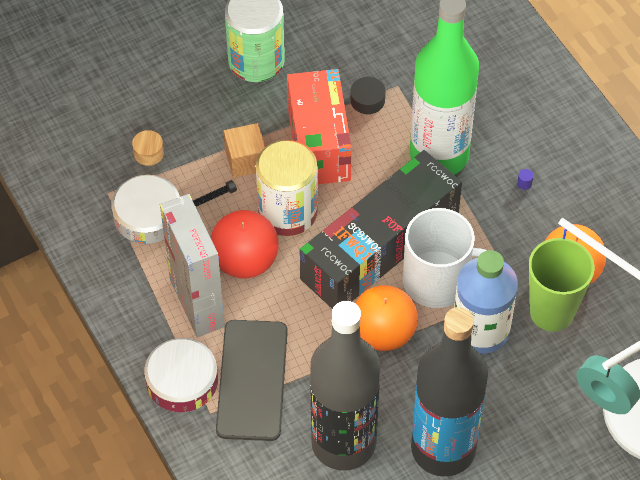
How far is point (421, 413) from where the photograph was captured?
82.90 inches

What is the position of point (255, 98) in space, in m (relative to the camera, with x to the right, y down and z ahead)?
(-0.084, -0.184, 2.487)

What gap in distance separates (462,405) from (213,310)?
0.360 metres

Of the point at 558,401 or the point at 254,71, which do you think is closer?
the point at 558,401

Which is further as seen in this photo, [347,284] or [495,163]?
[495,163]

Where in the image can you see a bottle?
(445, 91)

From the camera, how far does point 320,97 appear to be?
7.842 ft

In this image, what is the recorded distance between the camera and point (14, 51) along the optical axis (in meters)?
2.528

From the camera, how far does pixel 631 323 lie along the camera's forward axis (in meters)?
2.311

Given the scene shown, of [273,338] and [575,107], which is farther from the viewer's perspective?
[575,107]

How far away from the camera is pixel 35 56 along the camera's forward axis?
2.524m

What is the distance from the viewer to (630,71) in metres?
3.458

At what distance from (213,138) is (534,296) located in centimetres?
54.0

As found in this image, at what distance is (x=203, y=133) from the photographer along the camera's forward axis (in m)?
2.459

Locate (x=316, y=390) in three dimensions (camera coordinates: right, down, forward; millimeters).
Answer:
(-4, 163, 2073)

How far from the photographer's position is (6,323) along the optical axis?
3.187 m

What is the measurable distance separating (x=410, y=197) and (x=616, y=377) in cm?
40.3

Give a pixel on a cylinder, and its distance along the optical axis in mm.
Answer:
(148, 148), 2418 mm

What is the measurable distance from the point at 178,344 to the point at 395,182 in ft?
1.085
